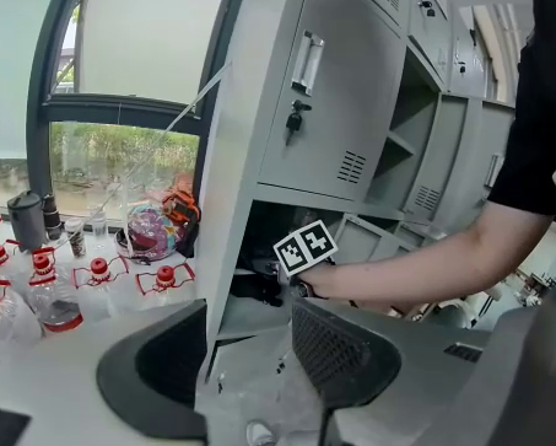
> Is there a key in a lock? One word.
Yes
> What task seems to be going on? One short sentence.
Someone seems to be putting something into or taking something out of an open locker.
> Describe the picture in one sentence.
A person's arm with a black-and-white marker at the wrist reaches into an open compartment of grey metal lockers, beside a window with red-capped clear bottles and a colourful bag below it.
> Determine whether the spot at pixel (410, 189) is positioned at a distance of less than 20cm from the camera. Answer in JSON.
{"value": false}
> Estimate the real-world distance between the locker at (333, 109) and the spot at pixel (233, 159). Measure in cm. Answer in JSON.
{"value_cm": 21.5}
> Can you tell if the locker at (333, 109) is more than 73cm away from the camera? Answer in JSON.
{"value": false}
